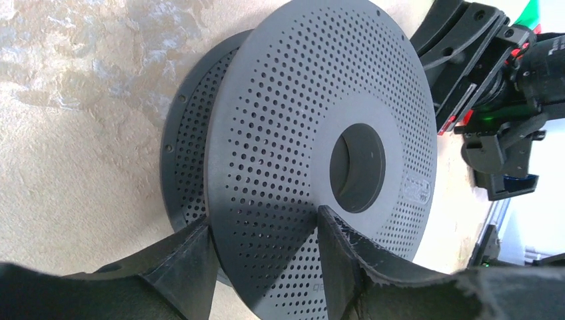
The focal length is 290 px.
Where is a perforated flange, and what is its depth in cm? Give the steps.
Pixel: (185, 133)
Edges: (171, 224), (214, 47)
Span in the image = √((214 - 171)² + (224 - 47)²) = 182 px
Real span ≈ 11.3 cm
Depth = focal length · real span / span in the image = 290 · 11.3 / 182 = 18.0 cm
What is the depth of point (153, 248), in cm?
8.8
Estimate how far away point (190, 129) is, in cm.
17.3
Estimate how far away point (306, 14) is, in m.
0.14
